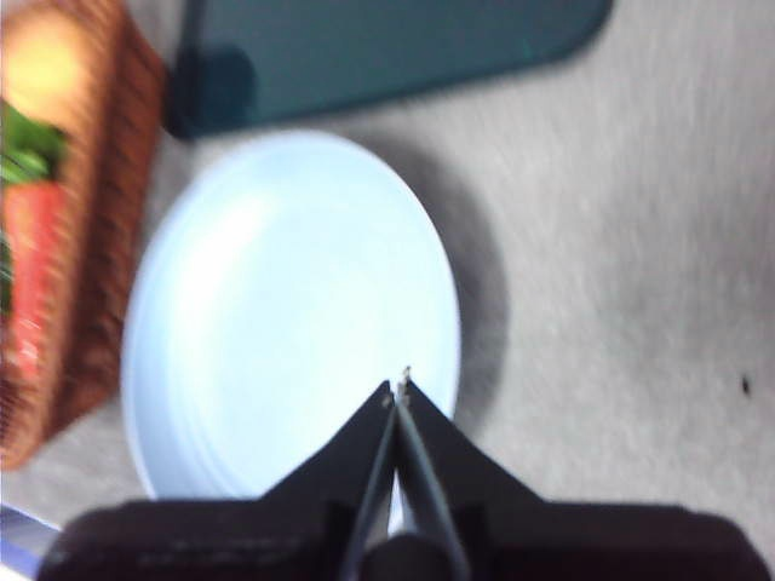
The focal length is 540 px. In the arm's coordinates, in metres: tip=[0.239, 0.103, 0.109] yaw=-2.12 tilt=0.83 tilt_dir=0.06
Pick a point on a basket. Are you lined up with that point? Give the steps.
Basket: at (105, 166)
Going straight down, the gripper lands at: (537, 431)
Gap right in the picture ≈ -0.220 m
Gap up in the picture ≈ 0.143 m
Picture right, in the arm's axes = (cos(yaw), sin(yaw)) = (cos(-2.12), sin(-2.12)) = (-0.522, -0.853)
Picture up, in the arm's axes = (-sin(yaw), cos(yaw)) = (0.853, -0.522)
Move = gap right × picture right + gap up × picture up = -0.220 × (-0.522, -0.853) + 0.143 × (0.853, -0.522) = (0.237, 0.113) m
New position = tip + move = (0.239, 0.103) + (0.237, 0.113) = (0.476, 0.216) m
Distance to move = √(0.237² + 0.113²) = 0.263 m
Lined up (within 0.02 m)? 0.263 ≥ 0.02, so no
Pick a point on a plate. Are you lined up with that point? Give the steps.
Plate: at (294, 283)
Going straight down, the gripper lands at: (537, 431)
Gap right in the picture ≈ -0.118 m
Gap up in the picture ≈ 0.073 m
Picture right, in the arm's axes = (cos(yaw), sin(yaw)) = (cos(-2.12), sin(-2.12)) = (-0.522, -0.853)
Picture up, in the arm's axes = (-sin(yaw), cos(yaw)) = (0.853, -0.522)
Move = gap right × picture right + gap up × picture up = -0.118 × (-0.522, -0.853) + 0.073 × (0.853, -0.522) = (0.124, 0.063) m
New position = tip + move = (0.239, 0.103) + (0.124, 0.063) = (0.363, 0.166) m
Distance to move = √(0.124² + 0.063²) = 0.139 m
Lined up (within 0.02 m)? 0.139 ≥ 0.02, so no
